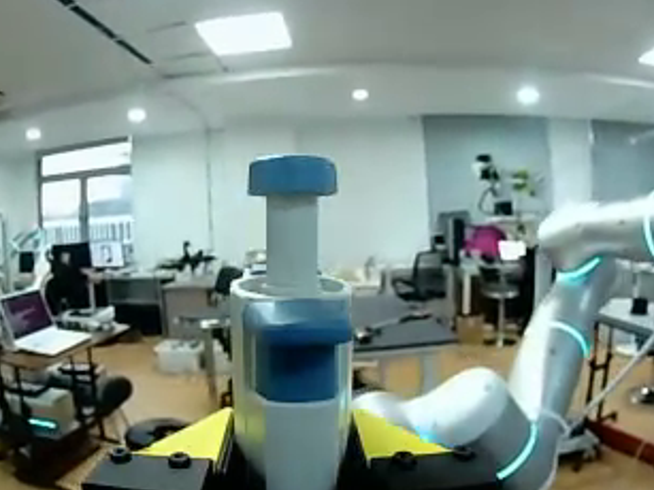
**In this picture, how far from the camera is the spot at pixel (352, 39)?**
127.1 in

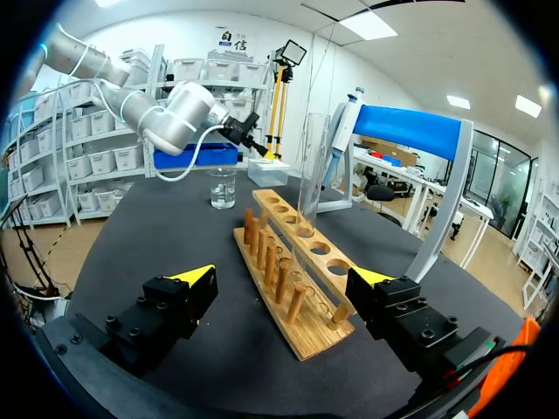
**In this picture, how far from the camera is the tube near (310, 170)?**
6.8 in

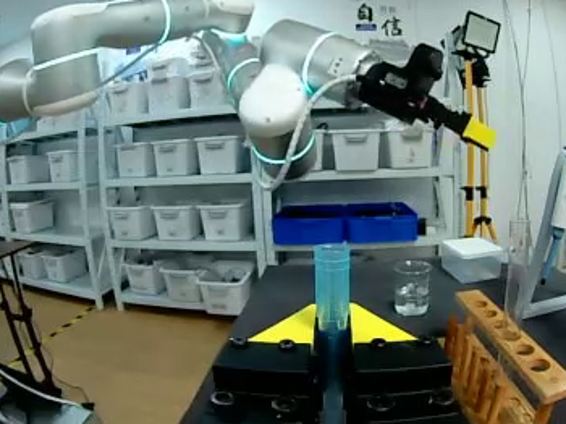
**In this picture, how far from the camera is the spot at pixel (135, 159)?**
85.8 in

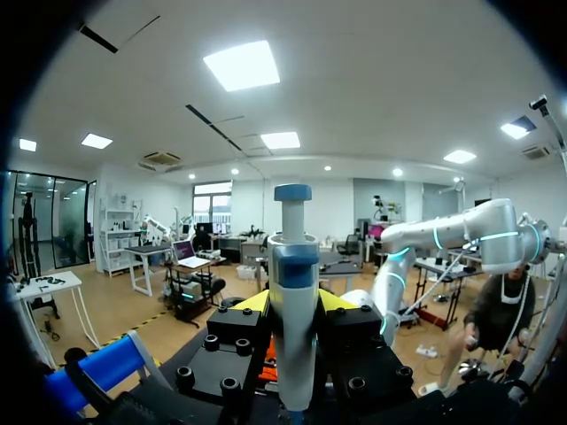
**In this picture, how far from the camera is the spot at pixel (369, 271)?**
163.4 in

